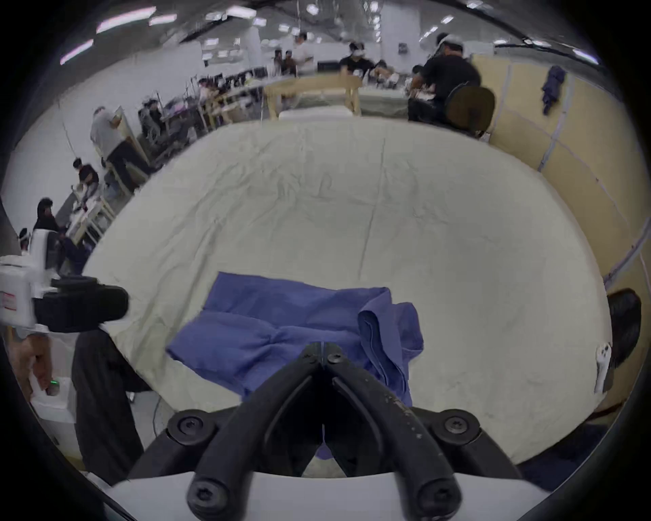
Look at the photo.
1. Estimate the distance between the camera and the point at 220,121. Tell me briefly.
About 254.0 cm from the camera.
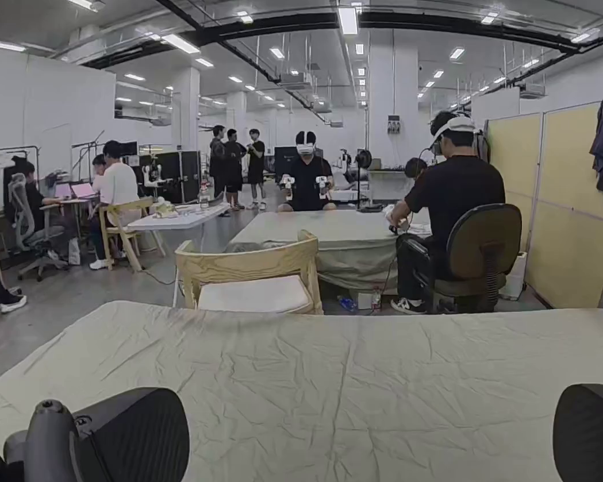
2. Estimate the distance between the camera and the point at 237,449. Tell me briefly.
About 55.3 cm from the camera.
